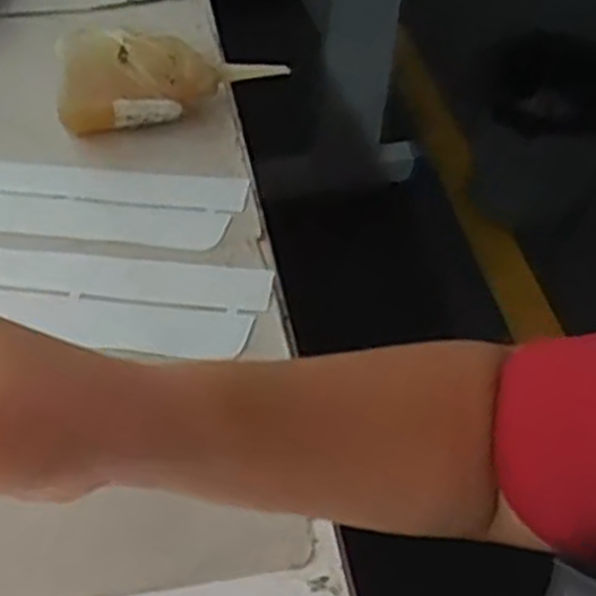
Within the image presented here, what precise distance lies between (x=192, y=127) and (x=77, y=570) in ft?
1.141

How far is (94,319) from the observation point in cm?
52.0

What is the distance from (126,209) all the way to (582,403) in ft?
1.128

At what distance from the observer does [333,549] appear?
0.405 meters

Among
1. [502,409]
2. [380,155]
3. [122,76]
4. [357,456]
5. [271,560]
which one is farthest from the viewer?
[380,155]

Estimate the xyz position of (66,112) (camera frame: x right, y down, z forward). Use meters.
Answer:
(-0.163, -0.130, 0.606)

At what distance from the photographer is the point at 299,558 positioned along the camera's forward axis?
1.324ft

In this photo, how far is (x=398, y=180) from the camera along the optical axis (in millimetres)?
1836

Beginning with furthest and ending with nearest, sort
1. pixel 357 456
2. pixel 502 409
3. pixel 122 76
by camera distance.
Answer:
pixel 122 76 > pixel 502 409 > pixel 357 456

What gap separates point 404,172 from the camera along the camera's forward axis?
1.839m

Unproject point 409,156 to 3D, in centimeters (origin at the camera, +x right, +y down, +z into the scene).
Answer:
(23.3, -29.5, 184.8)

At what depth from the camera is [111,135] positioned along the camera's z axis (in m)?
0.625

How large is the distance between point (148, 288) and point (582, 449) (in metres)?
0.288

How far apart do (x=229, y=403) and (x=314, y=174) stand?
1490 millimetres

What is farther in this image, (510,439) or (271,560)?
(271,560)

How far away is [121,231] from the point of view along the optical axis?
0.559 metres

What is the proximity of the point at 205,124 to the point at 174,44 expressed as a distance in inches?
2.31

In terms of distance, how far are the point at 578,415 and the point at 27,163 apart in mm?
425

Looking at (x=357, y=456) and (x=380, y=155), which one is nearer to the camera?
(x=357, y=456)

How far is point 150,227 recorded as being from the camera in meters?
0.560

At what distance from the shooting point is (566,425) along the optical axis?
330 millimetres

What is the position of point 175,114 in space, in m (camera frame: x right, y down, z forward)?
(-0.087, -0.130, 0.620)
